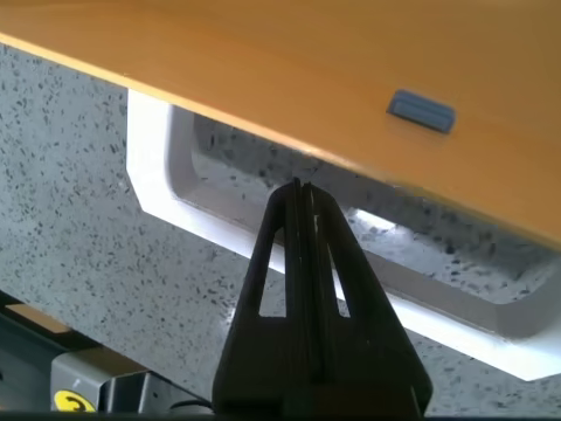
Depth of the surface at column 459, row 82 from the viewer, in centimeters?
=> About 11.2 centimeters
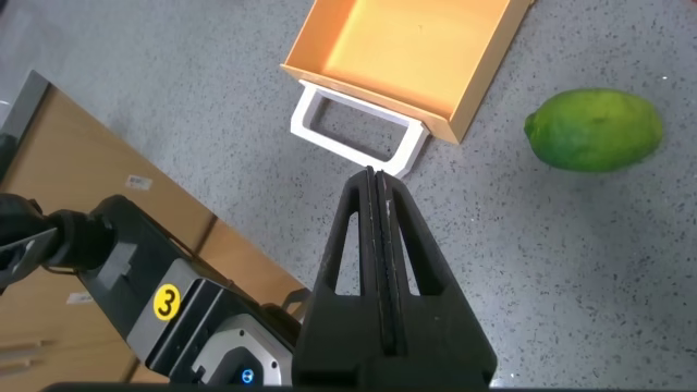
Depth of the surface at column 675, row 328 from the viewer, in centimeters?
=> About 24.6 centimeters
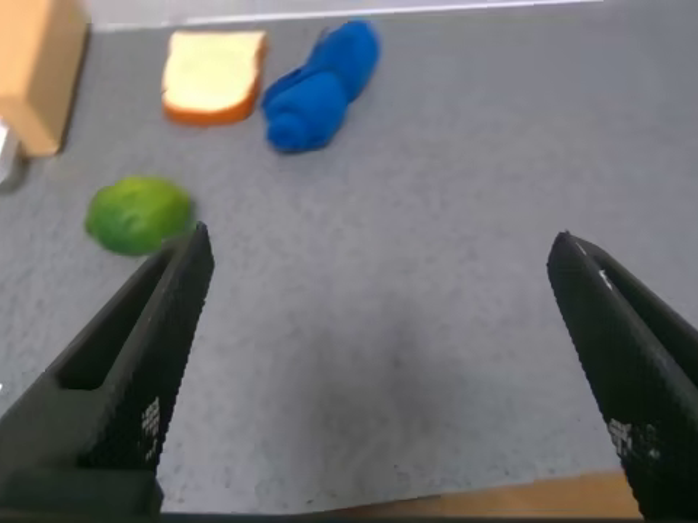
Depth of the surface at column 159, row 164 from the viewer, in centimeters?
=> About 47.5 centimeters
